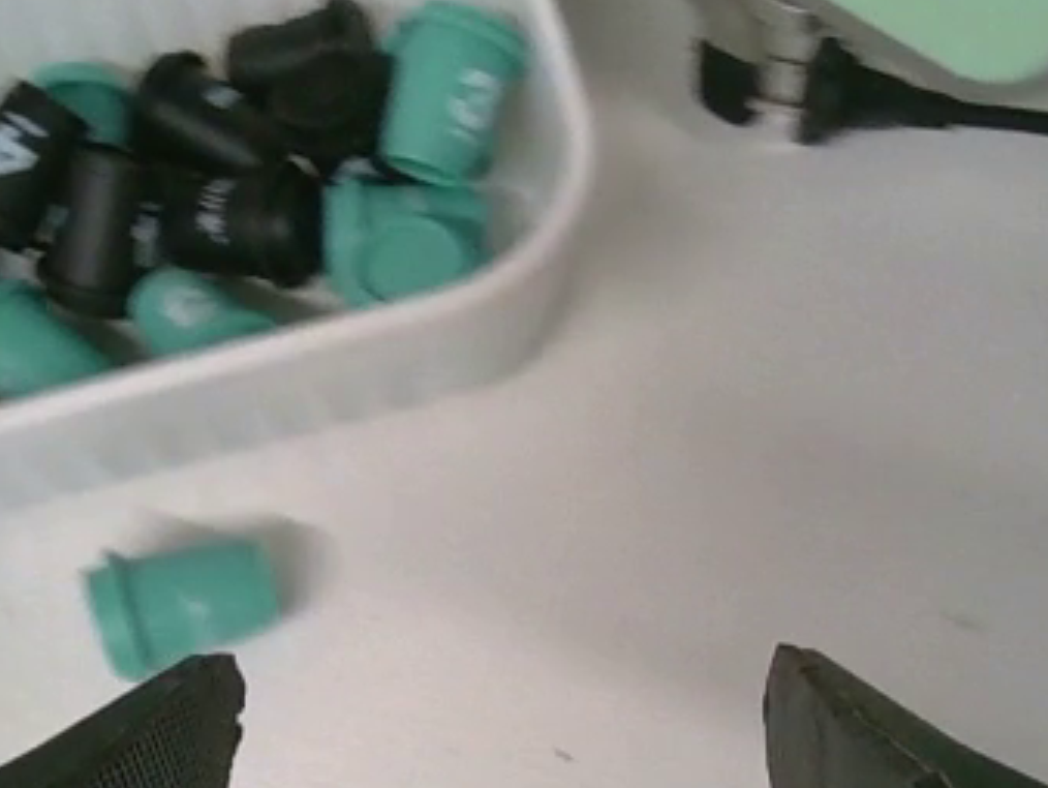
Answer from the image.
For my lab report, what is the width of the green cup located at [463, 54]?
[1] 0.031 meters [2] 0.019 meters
[1] 0.031 meters

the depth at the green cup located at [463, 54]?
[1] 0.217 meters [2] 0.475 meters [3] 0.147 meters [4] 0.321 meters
[4] 0.321 meters

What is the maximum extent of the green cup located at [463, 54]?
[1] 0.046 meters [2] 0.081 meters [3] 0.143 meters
[1] 0.046 meters

